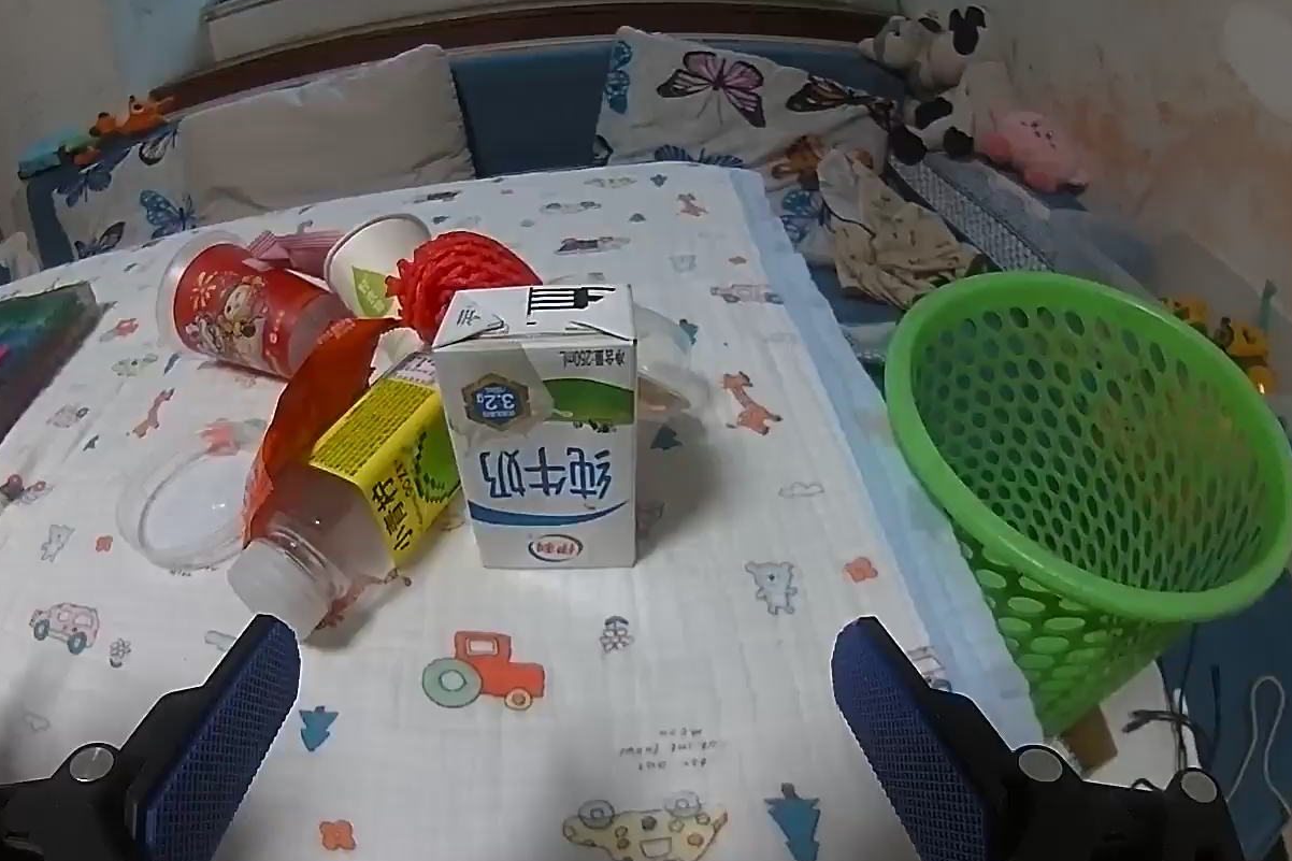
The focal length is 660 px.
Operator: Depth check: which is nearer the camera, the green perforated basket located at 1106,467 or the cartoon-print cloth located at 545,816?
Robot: the cartoon-print cloth
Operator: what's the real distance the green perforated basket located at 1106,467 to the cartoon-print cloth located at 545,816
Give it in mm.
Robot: 458 mm
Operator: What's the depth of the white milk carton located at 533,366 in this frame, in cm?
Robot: 20.5 cm
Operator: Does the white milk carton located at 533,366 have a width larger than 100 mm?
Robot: no
